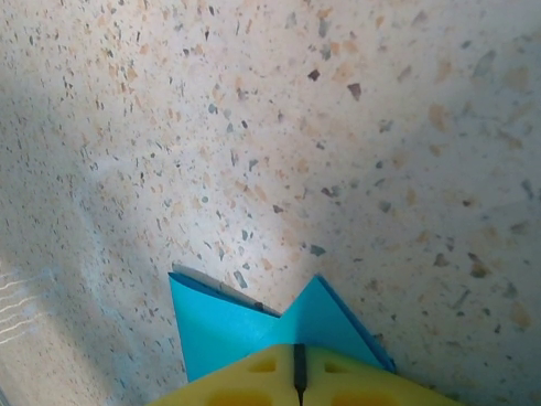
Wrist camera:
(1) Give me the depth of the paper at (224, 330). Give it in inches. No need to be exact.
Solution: 4 inches
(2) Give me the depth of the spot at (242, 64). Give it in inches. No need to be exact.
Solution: 3 inches
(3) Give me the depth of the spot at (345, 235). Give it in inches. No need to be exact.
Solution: 3 inches
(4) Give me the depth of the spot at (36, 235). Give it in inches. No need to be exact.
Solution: 9 inches
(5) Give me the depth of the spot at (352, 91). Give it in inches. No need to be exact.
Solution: 3 inches
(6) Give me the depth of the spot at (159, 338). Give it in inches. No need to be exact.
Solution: 6 inches
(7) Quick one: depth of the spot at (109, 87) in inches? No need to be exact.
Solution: 5 inches
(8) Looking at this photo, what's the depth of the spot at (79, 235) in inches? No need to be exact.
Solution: 7 inches
